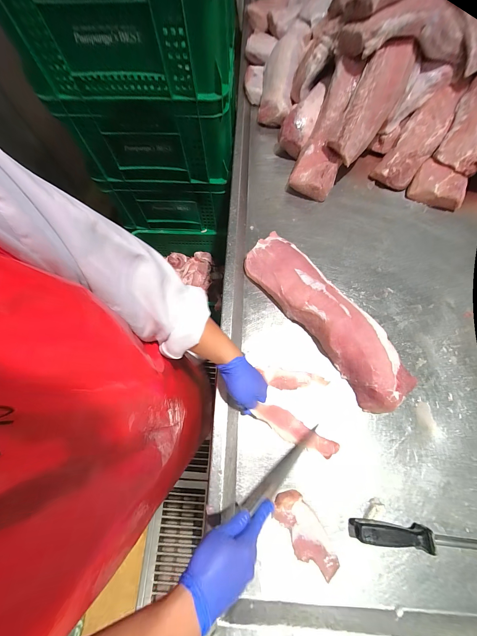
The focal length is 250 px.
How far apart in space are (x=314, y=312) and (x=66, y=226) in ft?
1.480

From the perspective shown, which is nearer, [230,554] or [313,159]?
[230,554]

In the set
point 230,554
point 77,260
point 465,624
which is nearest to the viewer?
point 77,260

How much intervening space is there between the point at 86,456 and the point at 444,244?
901 millimetres

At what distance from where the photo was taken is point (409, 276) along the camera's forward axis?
63.4 cm

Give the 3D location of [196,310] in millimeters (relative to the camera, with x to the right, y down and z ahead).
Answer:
(-65, -12, 386)

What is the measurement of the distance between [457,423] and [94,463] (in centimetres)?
64.9

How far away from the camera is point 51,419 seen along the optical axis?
185 millimetres

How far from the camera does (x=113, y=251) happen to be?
0.285m

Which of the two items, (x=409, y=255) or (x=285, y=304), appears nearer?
(x=285, y=304)

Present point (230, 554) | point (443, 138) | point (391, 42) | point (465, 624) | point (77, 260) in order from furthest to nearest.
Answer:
1. point (443, 138)
2. point (391, 42)
3. point (465, 624)
4. point (230, 554)
5. point (77, 260)

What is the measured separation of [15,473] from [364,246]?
77.4 cm

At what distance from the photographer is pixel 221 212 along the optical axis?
39.39 inches

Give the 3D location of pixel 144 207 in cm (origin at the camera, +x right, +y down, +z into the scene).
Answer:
(-38.4, -45.6, 99.6)

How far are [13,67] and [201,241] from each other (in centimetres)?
76.6

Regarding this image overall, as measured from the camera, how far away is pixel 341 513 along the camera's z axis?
460 millimetres

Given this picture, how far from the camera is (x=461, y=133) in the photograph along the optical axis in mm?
680

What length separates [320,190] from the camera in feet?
2.289

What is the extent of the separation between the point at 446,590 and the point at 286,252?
26.69 inches

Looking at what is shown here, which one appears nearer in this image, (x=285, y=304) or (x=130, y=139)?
(x=285, y=304)

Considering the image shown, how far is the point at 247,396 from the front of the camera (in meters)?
0.431

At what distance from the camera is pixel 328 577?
418 millimetres

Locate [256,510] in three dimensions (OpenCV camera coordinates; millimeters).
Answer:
(29, 306, 396)
